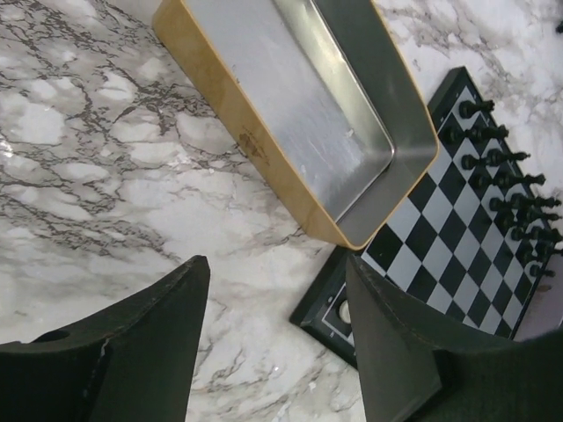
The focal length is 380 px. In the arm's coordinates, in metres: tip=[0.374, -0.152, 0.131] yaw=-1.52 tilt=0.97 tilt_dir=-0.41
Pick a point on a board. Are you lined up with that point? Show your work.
Board: at (442, 251)
Going straight down, the gripper lands at: (185, 239)
Offset right in the image ≈ 0.237 m
Offset up in the image ≈ -0.023 m
Image right, in the arm's axes = (cos(yaw), sin(yaw)) = (cos(-1.52), sin(-1.52)) = (0.051, -0.999)
Image up, in the arm's axes = (-sin(yaw), cos(yaw)) = (0.999, 0.051)
Move = offset right · image right + offset up · image up = 0.237 · (0.051, -0.999) + (-0.023) · (0.999, 0.051) = (-0.011, -0.238) m
Goal = tip + move = (0.374, -0.152) + (-0.011, -0.238) = (0.363, -0.390) m
Distance to move = √((-0.011)² + (-0.238)²) = 0.238 m
Lined up (within 0.02 m)? 0.238 ≥ 0.02, so no
